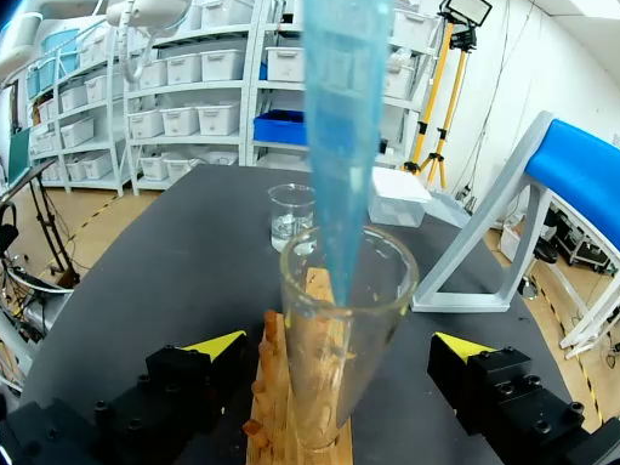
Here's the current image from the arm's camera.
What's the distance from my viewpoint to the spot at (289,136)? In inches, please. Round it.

63 inches

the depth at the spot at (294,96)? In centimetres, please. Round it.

199 centimetres

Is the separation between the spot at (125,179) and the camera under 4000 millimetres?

yes

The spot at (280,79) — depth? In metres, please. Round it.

1.44 metres

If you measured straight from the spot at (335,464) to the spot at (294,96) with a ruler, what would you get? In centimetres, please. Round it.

230 centimetres

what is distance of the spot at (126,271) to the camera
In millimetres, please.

297 millimetres

